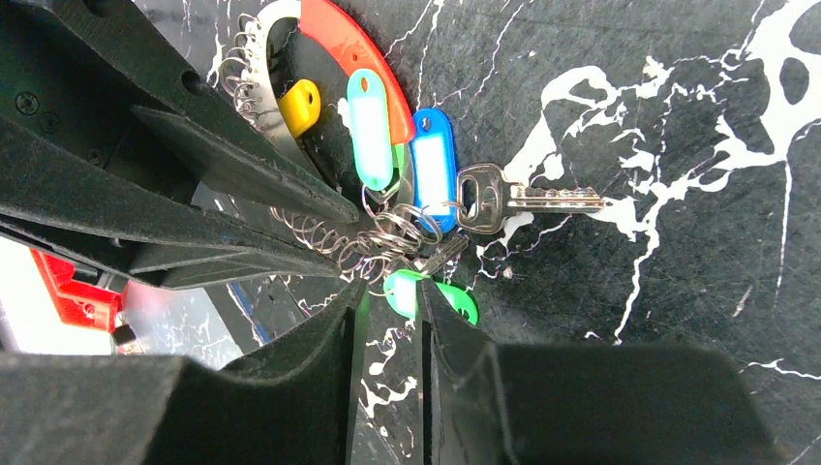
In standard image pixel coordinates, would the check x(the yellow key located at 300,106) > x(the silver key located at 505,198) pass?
no
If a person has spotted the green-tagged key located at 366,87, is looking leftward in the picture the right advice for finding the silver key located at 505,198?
no
